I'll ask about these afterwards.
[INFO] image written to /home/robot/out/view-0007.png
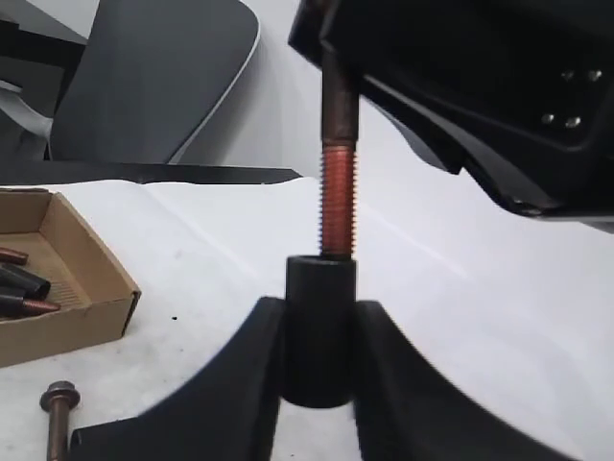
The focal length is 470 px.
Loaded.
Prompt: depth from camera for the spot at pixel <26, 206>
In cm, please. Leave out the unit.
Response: 40.1

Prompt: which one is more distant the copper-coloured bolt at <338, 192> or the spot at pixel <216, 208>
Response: spot at pixel <216, 208>

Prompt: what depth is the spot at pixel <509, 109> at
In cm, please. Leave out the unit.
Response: 12.0

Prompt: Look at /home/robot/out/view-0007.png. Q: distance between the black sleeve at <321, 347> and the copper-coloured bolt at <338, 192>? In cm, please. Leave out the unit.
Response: 3.5

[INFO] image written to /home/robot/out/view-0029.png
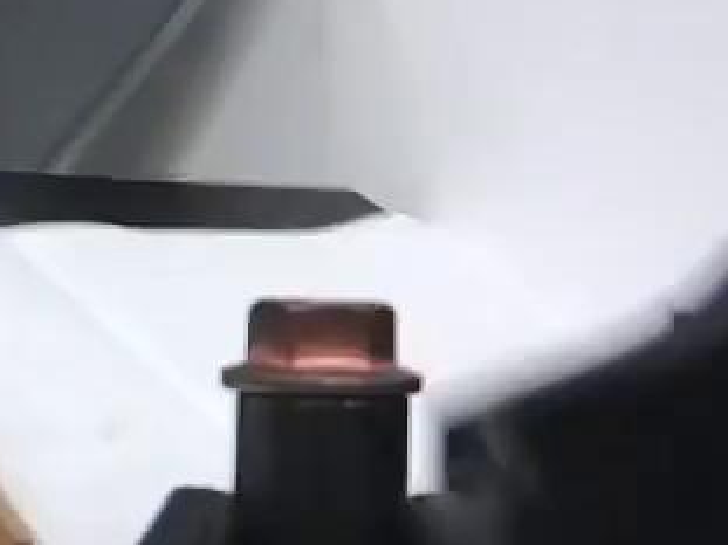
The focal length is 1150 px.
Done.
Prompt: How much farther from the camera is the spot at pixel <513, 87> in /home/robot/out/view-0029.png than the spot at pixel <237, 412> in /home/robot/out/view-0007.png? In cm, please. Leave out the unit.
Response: 74.9

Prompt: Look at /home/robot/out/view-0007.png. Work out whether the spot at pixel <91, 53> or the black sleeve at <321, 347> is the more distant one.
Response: spot at pixel <91, 53>

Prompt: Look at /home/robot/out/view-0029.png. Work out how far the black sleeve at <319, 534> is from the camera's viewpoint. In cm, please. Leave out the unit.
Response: 10.7

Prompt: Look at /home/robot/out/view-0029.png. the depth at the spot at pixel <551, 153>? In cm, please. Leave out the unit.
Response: 80.6

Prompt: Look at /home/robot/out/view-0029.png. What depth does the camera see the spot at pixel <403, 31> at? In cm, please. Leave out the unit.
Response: 87.0

